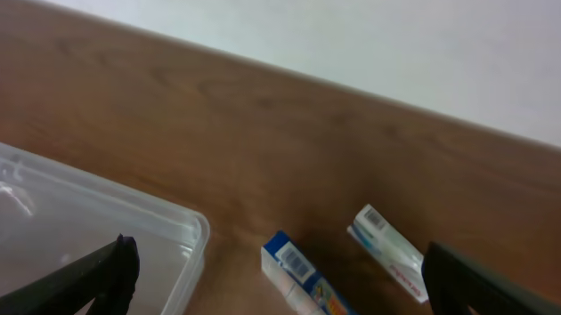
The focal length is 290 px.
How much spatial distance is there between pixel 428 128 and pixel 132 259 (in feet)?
1.75

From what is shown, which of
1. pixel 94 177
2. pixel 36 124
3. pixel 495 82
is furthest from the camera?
pixel 495 82

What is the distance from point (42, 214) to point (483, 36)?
63.4 centimetres

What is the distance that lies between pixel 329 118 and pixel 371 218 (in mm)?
211

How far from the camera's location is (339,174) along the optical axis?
1.426 ft

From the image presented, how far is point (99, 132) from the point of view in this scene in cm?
42.8

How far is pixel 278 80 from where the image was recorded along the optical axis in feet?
1.77

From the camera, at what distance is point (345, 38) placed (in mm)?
469

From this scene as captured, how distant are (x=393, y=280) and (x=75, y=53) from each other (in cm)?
63.7

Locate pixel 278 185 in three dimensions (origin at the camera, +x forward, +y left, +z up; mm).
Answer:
(411, 3, -40)

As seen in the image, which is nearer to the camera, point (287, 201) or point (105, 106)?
point (287, 201)

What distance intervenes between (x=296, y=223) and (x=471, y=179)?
301 mm

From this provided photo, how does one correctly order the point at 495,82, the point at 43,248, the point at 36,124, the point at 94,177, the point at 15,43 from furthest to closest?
the point at 15,43, the point at 495,82, the point at 36,124, the point at 94,177, the point at 43,248

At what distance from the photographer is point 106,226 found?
0.35 meters

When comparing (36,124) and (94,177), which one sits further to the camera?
(36,124)

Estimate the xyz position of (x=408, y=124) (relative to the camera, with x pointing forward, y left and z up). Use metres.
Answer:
(0.516, -0.229, 0.060)

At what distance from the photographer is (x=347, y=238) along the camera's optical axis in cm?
37.6

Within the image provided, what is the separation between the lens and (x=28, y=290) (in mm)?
60

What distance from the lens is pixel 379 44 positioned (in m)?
0.46

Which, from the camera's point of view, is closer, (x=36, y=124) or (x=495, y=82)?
(x=36, y=124)

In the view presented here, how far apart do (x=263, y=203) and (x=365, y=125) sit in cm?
23.4

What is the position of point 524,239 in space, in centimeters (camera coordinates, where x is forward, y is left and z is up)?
(40.7, -34.7, -11.7)

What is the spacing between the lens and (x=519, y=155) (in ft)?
1.66
